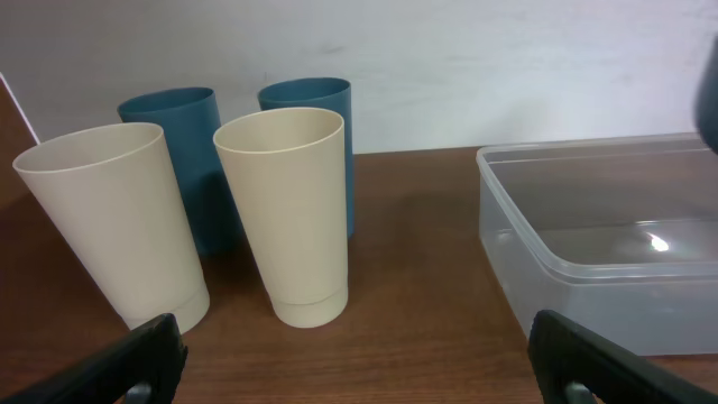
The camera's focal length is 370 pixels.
The blue cup near <181, 108> lies roughly 30.3 centimeters from the fingertips.
The TCP must translate sideways to align with the container near <599, 220>, by 26.0 centimeters to the right.
